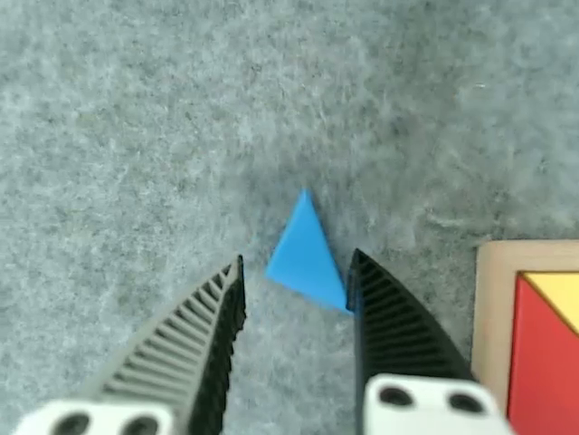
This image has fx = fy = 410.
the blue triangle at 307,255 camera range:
139 millimeters.
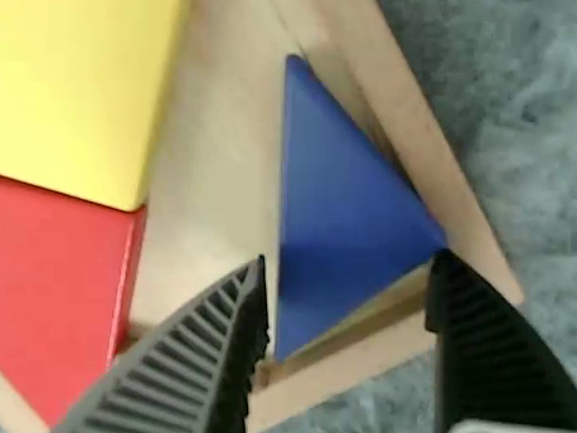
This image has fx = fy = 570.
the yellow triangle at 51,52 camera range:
101 millimeters.
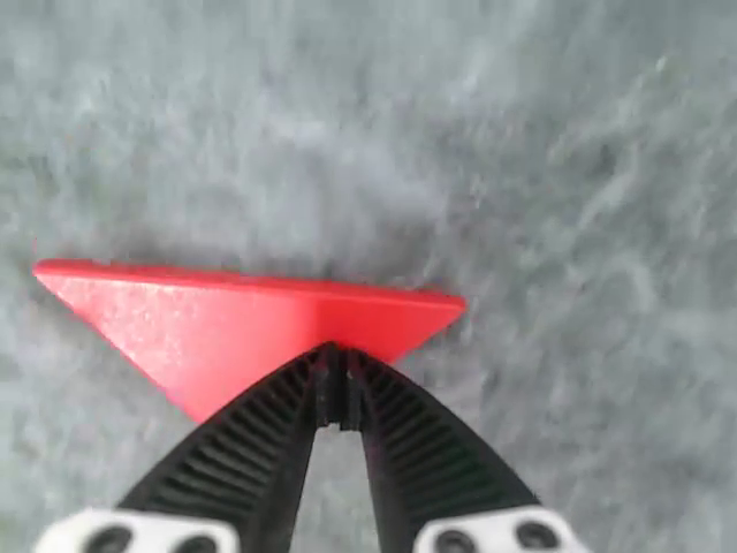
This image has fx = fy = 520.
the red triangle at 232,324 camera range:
113 millimeters.
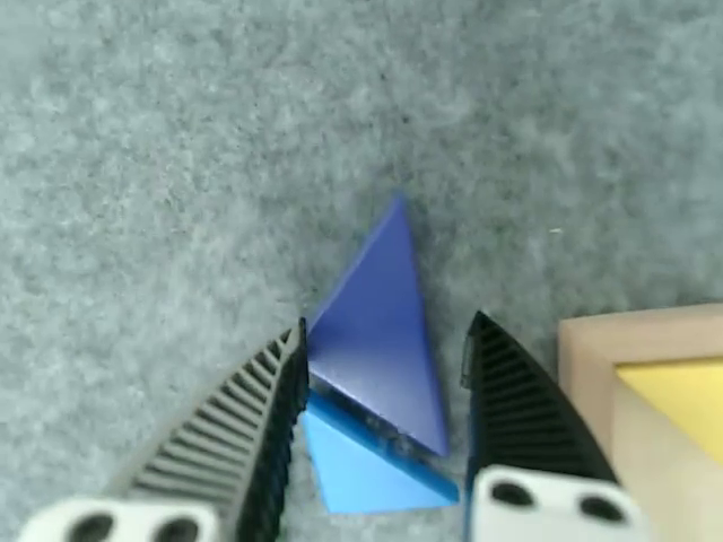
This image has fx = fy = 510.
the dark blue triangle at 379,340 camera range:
118 millimeters.
